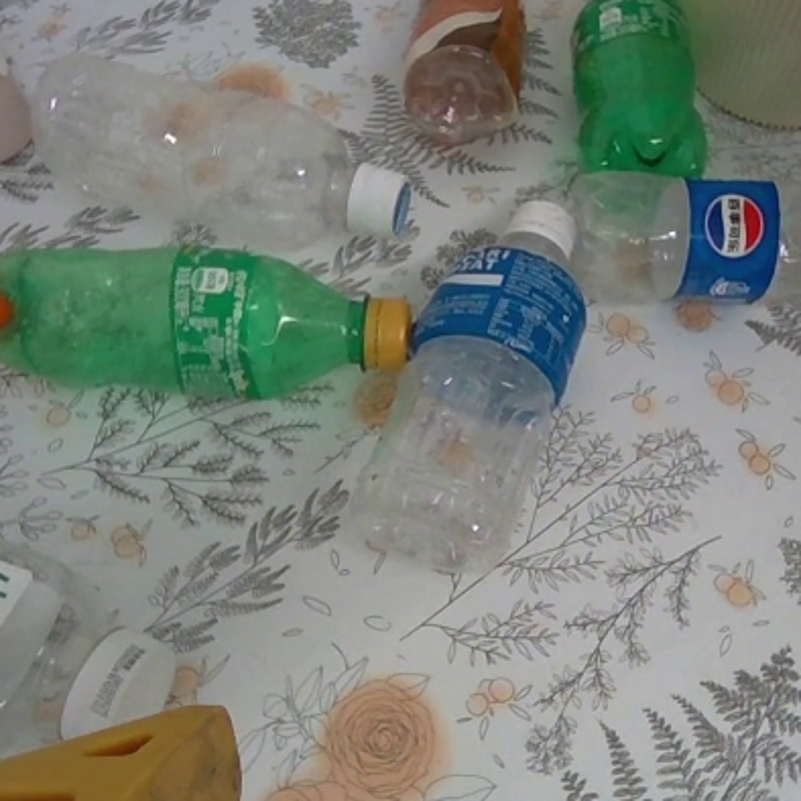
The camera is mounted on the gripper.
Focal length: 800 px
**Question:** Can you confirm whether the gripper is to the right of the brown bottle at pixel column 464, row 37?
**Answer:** yes

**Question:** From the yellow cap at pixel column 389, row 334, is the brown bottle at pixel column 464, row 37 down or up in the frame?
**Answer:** up

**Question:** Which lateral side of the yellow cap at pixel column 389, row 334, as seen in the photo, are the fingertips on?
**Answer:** right

